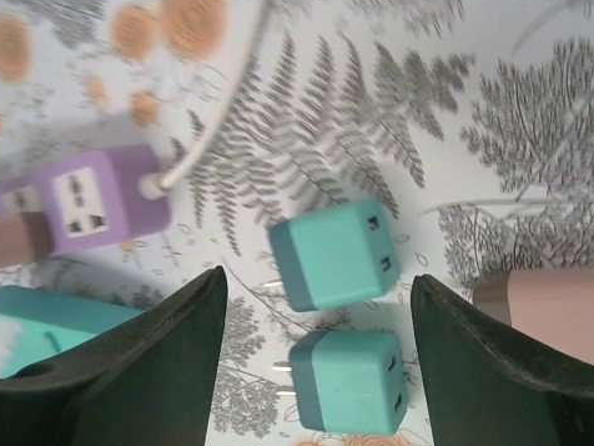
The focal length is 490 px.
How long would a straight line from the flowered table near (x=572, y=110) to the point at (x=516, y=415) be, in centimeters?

14 centimeters

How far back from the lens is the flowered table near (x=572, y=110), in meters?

0.17 meters

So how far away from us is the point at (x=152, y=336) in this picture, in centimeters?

9 centimeters

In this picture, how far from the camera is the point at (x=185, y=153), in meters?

0.26 meters

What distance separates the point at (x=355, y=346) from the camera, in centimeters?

21 centimeters

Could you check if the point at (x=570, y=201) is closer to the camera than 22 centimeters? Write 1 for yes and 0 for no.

1

